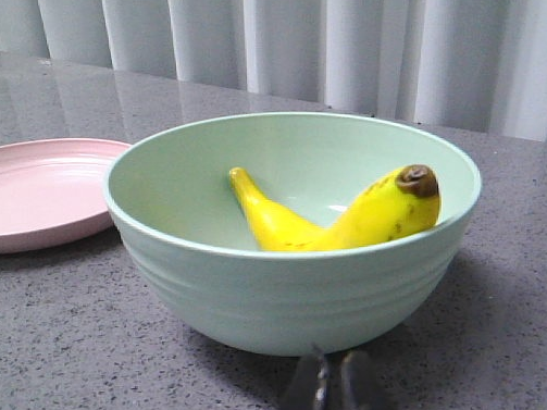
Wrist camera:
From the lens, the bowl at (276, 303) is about 21.9 cm away.
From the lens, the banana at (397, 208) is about 23.0 cm away.
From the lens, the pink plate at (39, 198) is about 45.7 cm away.
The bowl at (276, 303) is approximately 15.4 cm in width.
